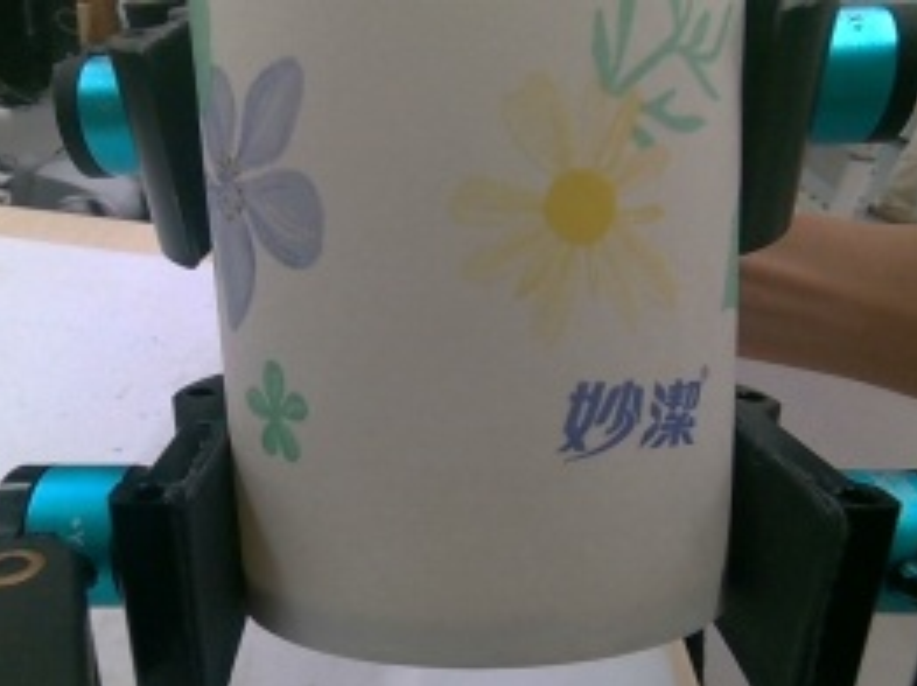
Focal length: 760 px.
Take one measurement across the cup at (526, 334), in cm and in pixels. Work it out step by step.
Real size ≈ 5.6 cm
Endpoints: (222, 334), (733, 334)
Apparent size = 733 - 222 = 511 px
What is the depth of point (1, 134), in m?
2.99
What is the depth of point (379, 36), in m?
0.07
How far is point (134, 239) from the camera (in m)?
0.55
